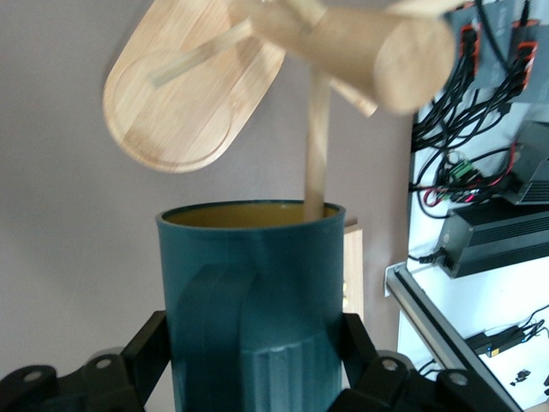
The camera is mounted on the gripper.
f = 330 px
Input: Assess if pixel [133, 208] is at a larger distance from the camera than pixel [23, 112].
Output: yes
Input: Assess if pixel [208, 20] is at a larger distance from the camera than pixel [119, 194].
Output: no
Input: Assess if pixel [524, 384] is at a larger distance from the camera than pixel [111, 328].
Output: yes
